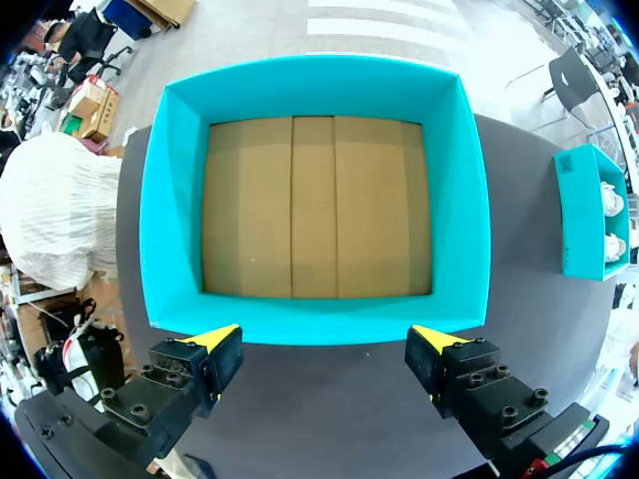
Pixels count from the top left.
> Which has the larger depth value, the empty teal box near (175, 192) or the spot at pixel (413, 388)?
The spot at pixel (413, 388).
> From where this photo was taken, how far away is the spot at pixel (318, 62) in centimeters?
20.9 centimetres.
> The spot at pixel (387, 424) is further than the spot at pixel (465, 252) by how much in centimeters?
9.9 centimetres.
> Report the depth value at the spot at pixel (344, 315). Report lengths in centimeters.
26.1 centimetres.
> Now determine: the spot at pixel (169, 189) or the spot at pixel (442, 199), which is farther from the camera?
The spot at pixel (442, 199).
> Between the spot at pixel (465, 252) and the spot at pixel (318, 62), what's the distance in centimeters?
27.9 centimetres.
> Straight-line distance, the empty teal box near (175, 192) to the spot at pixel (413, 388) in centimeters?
49.5 centimetres.
